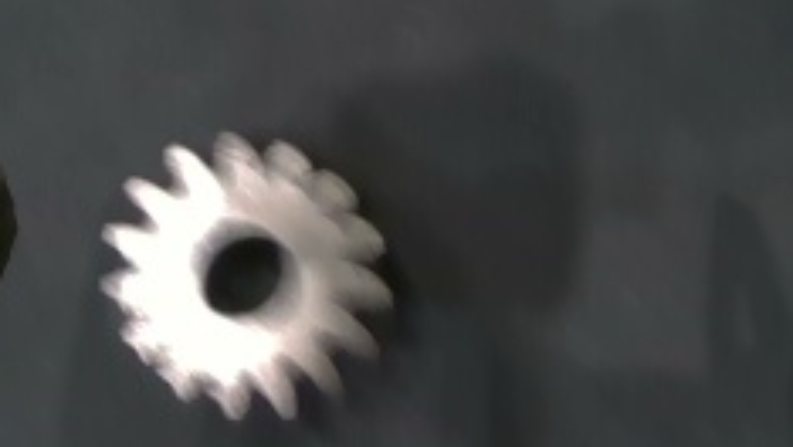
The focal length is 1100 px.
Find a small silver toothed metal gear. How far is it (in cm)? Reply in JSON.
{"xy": [255, 204], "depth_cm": 17.3}
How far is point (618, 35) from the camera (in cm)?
18.9
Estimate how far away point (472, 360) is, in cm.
19.5
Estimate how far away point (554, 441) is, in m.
0.196
